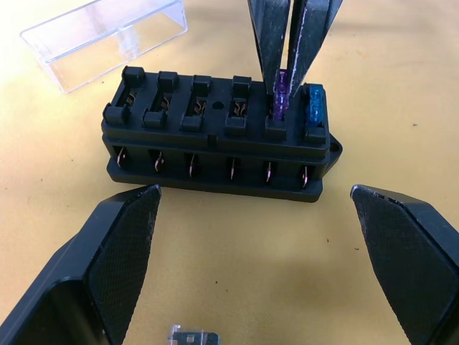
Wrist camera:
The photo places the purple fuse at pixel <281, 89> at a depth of 11.1 cm.
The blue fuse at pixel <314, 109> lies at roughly 11.2 cm from the camera.
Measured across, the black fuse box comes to 5.0 cm.
